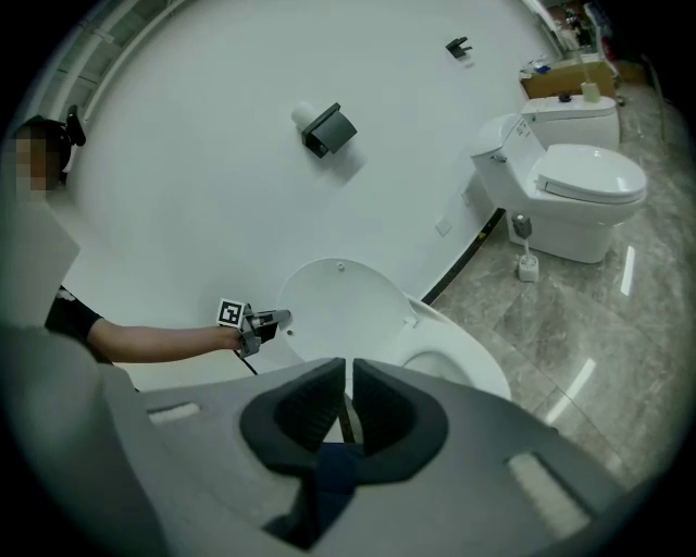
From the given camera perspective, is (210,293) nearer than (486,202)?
Yes

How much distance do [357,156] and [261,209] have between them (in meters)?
0.455

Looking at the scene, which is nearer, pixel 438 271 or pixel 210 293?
pixel 210 293

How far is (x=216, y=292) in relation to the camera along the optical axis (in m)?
0.678

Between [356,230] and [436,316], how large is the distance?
0.482 metres

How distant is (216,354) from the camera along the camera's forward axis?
26.65 inches

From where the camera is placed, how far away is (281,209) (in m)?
0.618

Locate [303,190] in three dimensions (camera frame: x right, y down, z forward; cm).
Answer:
(-17.8, -35.2, 61.0)

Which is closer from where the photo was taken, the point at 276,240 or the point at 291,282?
the point at 291,282

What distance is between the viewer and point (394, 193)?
0.687m

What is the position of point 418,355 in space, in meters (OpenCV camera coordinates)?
(0.210, 0.233, 0.442)

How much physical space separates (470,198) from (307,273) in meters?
0.996

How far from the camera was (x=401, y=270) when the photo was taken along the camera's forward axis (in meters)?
0.855

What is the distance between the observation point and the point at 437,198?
0.737 meters

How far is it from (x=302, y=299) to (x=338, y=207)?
16.74 inches

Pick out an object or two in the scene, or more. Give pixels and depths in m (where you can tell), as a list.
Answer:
- dark paper holder (326, 128): 0.450 m
- lid (342, 306)

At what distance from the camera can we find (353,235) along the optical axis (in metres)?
0.728

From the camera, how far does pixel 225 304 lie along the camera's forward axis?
0.355 metres
